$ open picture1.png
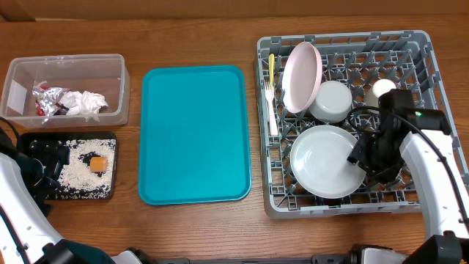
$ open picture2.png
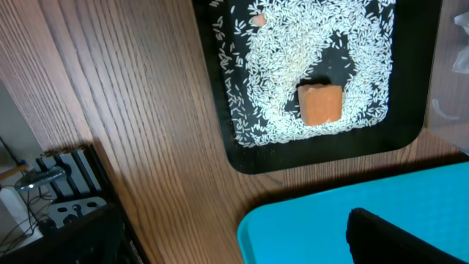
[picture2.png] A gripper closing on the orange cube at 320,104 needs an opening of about 3.9 cm.
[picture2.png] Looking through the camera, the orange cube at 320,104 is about 22.5 cm away.
